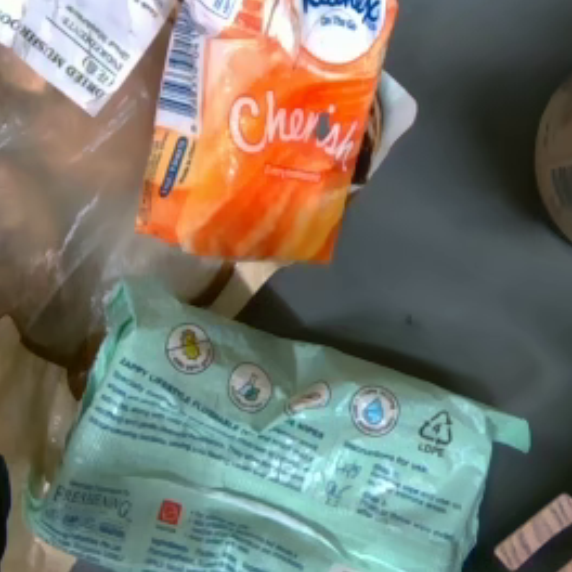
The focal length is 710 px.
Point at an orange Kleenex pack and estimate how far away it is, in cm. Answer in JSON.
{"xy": [287, 16], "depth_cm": 15.7}
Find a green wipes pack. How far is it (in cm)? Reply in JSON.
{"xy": [269, 488], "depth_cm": 17.8}
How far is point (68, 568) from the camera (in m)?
0.206
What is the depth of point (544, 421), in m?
0.214
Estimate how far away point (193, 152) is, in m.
0.158
